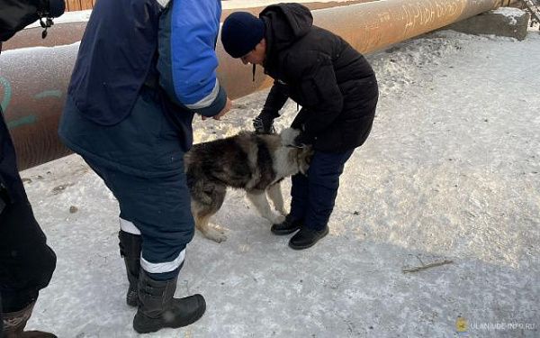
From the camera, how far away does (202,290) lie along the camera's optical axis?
127 inches

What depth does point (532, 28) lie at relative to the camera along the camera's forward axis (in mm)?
13148

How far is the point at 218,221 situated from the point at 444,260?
1.93 m

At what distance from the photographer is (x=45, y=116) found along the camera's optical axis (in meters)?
2.82

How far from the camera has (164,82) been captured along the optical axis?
2062mm

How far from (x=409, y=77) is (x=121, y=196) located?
6.59 metres

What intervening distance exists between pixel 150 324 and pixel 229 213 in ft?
5.21

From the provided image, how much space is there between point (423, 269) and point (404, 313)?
0.52 m

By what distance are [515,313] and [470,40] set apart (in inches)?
358

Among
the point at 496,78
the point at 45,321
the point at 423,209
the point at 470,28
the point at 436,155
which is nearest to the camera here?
the point at 45,321

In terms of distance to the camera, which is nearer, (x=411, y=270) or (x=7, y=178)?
(x=7, y=178)

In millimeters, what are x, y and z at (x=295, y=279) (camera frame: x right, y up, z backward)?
(189, -815, -3338)

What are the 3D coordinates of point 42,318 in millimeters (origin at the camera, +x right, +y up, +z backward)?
(-1461, -961, -2914)

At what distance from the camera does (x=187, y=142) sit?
2391mm

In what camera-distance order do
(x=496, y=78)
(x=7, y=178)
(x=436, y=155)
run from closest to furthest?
(x=7, y=178)
(x=436, y=155)
(x=496, y=78)

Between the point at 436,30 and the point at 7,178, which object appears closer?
the point at 7,178

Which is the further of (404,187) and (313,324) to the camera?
(404,187)

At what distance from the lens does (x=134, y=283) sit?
300 cm

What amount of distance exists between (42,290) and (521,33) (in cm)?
1177

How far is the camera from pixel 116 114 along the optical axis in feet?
6.91

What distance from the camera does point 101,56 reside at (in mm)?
2037

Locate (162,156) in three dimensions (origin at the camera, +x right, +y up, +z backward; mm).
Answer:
(-538, 63, -2268)

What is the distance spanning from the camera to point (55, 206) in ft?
13.5
